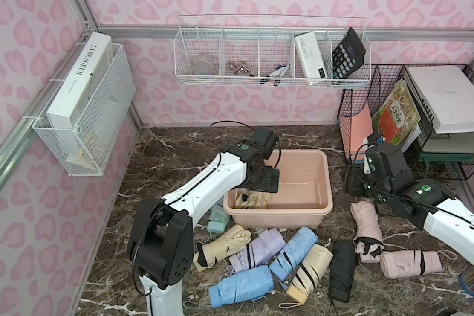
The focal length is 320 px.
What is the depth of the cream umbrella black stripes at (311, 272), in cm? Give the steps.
Physical span ≈ 16.2 cm
Endpoints: (295, 300), (327, 245)
Span in the image = √((327 - 295)² + (300 - 245)²) = 64 px
Distance = focal length × physical span / span in the image = 320 × 16.2 / 64 = 81.0 cm
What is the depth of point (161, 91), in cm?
116.5
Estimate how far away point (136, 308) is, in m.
0.820
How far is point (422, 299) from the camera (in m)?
0.828
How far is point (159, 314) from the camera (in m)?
0.581
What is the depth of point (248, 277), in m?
0.830
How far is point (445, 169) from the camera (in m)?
1.091
